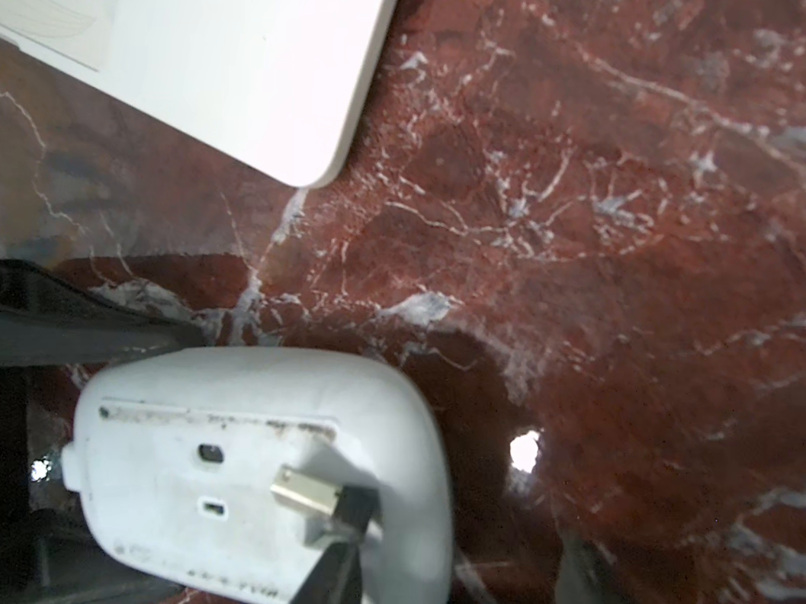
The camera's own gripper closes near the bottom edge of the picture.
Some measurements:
The estimated depth of the receiver at <321, 500> from the camera is 9.9 cm.
According to the wrist camera, the receiver at <321, 500> sits relative to the claw's center line at 0.8 cm up.
To line up with the receiver at <321, 500>, the gripper must shift left.
